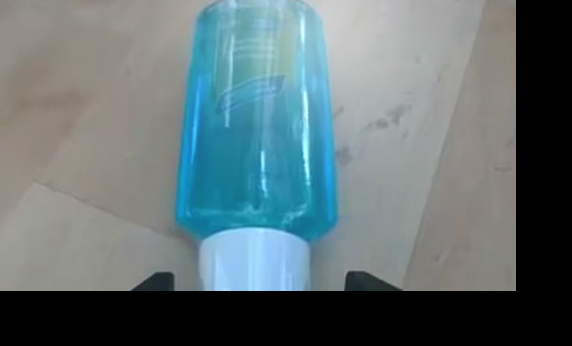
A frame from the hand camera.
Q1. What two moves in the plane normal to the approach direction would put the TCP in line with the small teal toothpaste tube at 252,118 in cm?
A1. 0.1 to the left and 3.5 up

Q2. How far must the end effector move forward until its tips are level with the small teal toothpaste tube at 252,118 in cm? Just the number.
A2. 1.0

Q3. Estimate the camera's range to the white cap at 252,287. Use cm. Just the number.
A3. 9.2

